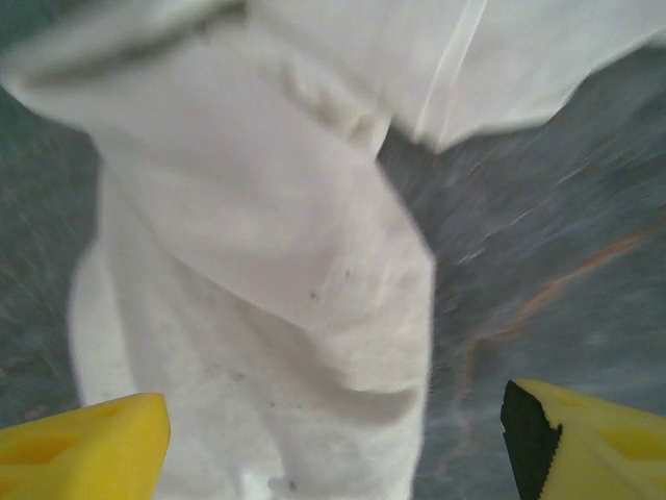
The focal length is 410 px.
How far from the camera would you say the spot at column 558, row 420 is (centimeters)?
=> Somewhere near 7.1 cm.
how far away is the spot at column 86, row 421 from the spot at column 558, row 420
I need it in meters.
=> Approximately 0.086 m.
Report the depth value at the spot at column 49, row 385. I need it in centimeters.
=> Estimated at 20.1 cm.
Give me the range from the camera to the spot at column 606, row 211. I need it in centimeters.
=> 15.4 cm.
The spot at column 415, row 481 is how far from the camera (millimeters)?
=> About 170 mm.
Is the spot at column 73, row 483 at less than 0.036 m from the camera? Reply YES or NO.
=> NO
